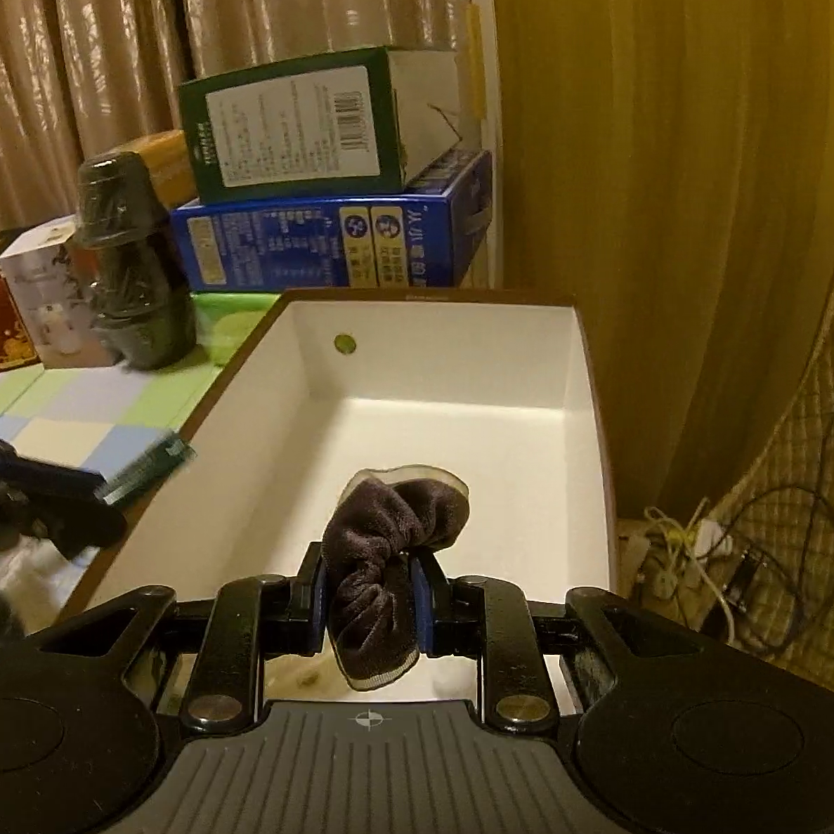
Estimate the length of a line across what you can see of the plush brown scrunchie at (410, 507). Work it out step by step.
True size ~ 5.4 cm
Edges: (343, 672), (417, 466)
Size in pixels = sqrt((417 - 343)**2 + (672 - 466)**2) = 219 px
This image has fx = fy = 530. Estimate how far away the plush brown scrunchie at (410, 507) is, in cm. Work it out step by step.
Distance = focal length * true size / size in pixels = 530 * 5.4 / 219 = 13.1 cm
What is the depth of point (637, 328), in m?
0.638
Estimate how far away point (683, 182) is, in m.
0.499
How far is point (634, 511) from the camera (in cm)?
84.4
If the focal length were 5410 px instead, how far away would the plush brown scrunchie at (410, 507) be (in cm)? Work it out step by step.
Distance = focal length * true size / size in pixels = 5410 * 5.4 / 219 = 133.4 cm
